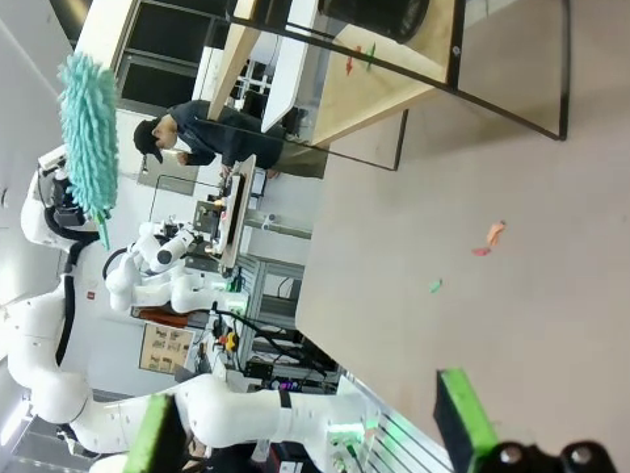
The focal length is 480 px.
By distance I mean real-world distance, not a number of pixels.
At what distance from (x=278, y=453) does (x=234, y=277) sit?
1208 millimetres

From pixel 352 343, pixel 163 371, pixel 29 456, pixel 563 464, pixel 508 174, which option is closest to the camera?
pixel 563 464

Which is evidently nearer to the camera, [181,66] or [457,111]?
[457,111]

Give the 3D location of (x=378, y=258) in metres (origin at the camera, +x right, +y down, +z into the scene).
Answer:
(0.112, 0.038, 0.828)

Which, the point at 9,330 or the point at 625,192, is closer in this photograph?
the point at 625,192

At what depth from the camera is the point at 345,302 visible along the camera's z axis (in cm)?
91.8

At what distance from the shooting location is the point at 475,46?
0.642 m

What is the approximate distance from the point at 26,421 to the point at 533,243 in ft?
16.269

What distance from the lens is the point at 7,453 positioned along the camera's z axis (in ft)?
10.730

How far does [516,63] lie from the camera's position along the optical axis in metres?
0.544

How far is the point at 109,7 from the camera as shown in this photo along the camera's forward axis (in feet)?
13.308

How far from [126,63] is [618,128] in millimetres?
5247

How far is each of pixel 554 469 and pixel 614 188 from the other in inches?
14.85

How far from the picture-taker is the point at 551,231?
45.0 centimetres

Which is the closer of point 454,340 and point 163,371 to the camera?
point 454,340

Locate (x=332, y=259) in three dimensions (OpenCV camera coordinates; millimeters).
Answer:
(39, 50, 1034)

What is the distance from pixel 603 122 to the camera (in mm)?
399

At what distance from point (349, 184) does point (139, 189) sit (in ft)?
14.619

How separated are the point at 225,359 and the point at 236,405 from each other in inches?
62.70

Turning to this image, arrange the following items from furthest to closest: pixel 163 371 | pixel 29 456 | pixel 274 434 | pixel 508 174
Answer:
1. pixel 29 456
2. pixel 163 371
3. pixel 274 434
4. pixel 508 174

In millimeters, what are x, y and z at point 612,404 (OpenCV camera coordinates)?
(254, 140, 329)

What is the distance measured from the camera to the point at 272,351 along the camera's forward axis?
8.344 ft

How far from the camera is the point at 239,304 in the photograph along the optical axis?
2.482 m
